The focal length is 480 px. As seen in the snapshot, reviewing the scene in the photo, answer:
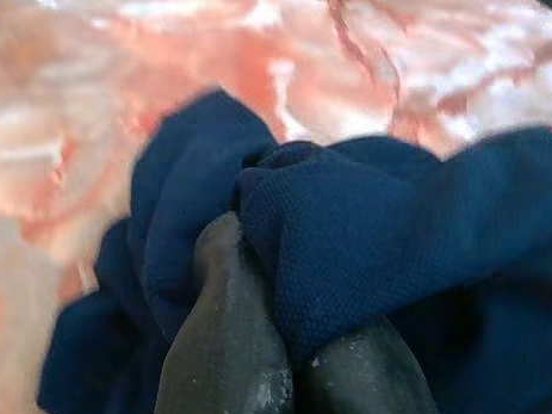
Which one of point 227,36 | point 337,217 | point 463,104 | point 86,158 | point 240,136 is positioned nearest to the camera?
point 337,217

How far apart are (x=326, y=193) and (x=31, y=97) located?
21.2 centimetres

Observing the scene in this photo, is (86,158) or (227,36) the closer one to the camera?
(86,158)

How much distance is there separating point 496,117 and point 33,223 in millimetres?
214

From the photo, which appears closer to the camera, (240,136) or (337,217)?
(337,217)

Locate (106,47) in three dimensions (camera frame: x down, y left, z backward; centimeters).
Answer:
(-9.2, 9.7, -27.1)

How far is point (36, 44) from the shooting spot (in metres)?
0.274

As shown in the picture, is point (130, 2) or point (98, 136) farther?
point (130, 2)

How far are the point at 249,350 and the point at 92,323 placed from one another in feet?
0.296

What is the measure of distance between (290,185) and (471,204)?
0.028m

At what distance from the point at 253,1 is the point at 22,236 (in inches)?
8.93

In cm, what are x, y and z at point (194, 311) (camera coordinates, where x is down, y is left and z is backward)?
(1.4, 1.1, -6.2)

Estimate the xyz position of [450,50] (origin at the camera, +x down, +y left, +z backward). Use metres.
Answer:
(-0.090, -0.100, -0.288)

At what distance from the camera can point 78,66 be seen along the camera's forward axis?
256 millimetres

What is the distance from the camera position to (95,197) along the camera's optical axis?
0.587 feet

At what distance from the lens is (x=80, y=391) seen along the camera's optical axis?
0.124 meters

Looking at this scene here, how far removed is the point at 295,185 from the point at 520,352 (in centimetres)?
4.9

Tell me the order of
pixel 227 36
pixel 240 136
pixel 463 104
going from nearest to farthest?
pixel 240 136 < pixel 463 104 < pixel 227 36

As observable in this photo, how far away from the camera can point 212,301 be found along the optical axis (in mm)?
62

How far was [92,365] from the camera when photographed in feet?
0.413

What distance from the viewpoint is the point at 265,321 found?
60mm

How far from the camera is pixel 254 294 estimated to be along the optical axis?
2.49 inches

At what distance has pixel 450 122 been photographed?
0.777 feet
